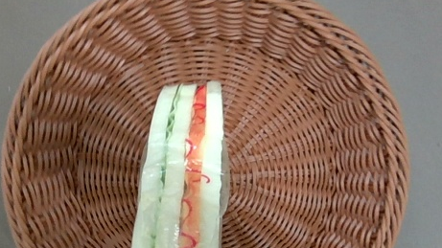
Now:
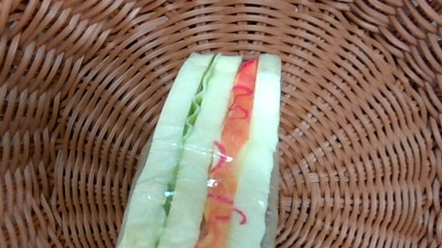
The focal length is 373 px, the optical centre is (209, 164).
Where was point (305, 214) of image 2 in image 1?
[249, 184]
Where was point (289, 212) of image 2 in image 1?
[238, 183]
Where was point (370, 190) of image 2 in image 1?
[291, 163]
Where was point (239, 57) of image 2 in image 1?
[194, 85]
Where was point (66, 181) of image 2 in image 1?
[86, 181]
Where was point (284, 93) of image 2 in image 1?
[225, 105]
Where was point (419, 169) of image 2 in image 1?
[323, 146]
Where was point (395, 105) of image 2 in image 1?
[300, 105]
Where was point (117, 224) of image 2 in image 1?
[124, 207]
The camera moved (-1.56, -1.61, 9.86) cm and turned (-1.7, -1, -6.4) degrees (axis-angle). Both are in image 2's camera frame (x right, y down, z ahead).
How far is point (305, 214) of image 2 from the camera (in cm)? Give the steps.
Same point in image 1: (249, 184)
Lens distortion: small
Corrected for the turn = (249, 184) rotated by (1.7, 1, 6.4) degrees = (254, 178)
Shift in x = 254 − 305 = -51 px
Pixels from centre = 254 − 209 = 45 px
Depth = (focal length × move right − pixels from centre × move ahead) / shift = (373 × (-1.56) − 45 × 9.86) / (-51) = (-581.88 − 443.7) / (-51) = -1025.58 / (-51) = 20.1 cm
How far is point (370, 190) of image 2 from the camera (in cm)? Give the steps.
Same point in image 1: (291, 163)
Lens distortion: small
Corrected for the turn = (291, 163) rotated by (1.7, 1, 6.4) degrees = (298, 161)
Shift in x = 298 − 370 = -72 px
Pixels from centre = 298 − 209 = 89 px
Depth = (focal length × move right − pixels from centre × move ahead) / shift = (373 × (-1.56) − 89 × 9.86) / (-72) = (-581.88 − 877.54) / (-72) = -1459.42 / (-72) = 20.3 cm
